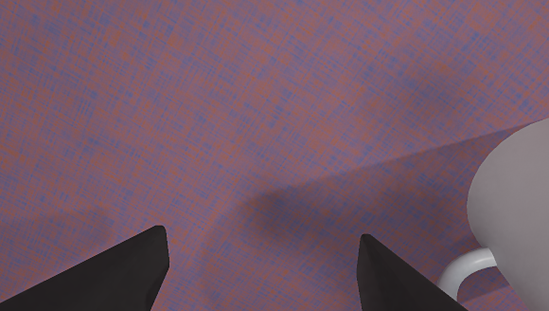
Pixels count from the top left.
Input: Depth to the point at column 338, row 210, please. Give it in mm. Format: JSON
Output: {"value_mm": 209}
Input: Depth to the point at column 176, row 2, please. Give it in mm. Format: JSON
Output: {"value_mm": 180}
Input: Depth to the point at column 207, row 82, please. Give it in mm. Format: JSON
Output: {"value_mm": 192}
